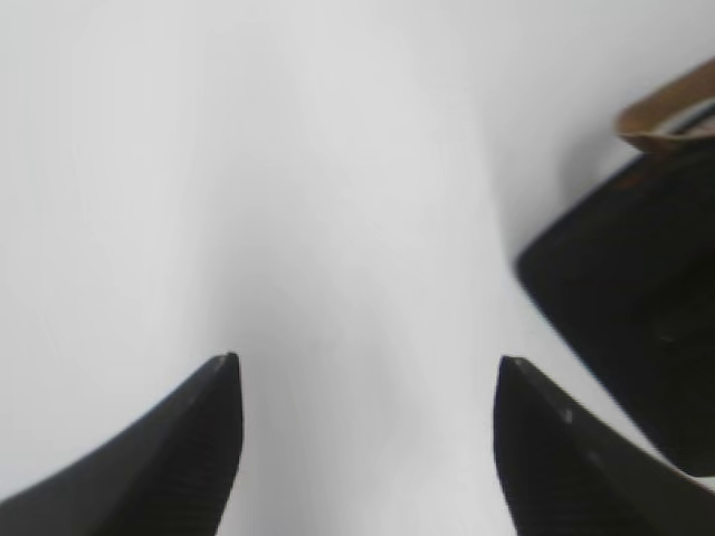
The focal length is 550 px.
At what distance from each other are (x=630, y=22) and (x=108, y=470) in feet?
1.457

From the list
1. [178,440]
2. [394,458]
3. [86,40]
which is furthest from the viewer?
[86,40]

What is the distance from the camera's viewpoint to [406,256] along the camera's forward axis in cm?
34.9

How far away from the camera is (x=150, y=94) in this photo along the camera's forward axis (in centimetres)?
39.8

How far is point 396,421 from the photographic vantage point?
32.0cm

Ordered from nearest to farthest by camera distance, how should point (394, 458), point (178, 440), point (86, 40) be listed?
point (178, 440), point (394, 458), point (86, 40)

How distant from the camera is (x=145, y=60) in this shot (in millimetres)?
407

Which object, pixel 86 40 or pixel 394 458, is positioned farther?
pixel 86 40

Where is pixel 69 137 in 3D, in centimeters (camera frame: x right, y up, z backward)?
(-20.7, 8.1, -39.3)

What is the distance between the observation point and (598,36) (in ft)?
1.302

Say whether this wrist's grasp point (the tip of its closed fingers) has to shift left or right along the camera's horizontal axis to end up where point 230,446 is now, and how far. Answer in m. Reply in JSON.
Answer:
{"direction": "left", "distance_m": 0.028}

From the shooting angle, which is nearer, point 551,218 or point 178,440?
point 178,440

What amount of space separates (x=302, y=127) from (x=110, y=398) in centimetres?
21.3

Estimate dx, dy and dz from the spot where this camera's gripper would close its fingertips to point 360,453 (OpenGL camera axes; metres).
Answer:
(-0.003, -0.084, -0.197)

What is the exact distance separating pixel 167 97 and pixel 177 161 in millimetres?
52

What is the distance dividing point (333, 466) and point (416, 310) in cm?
10.2

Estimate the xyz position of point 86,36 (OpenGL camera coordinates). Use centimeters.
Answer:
(-20.7, 16.3, -41.7)

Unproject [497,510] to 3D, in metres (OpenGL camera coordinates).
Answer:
(0.075, -0.141, -0.302)

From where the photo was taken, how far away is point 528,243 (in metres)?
0.348

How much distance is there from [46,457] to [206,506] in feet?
0.965

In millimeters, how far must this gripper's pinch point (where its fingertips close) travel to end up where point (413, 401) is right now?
212

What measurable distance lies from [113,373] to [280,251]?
0.127 meters

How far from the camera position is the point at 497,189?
36.1 centimetres

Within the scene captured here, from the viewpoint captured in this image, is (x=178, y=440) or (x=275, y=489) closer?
(x=178, y=440)

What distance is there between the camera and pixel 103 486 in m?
0.071

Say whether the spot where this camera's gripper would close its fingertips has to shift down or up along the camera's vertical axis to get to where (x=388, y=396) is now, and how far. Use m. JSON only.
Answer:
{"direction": "down", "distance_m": 0.053}

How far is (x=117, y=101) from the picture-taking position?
1.307 feet
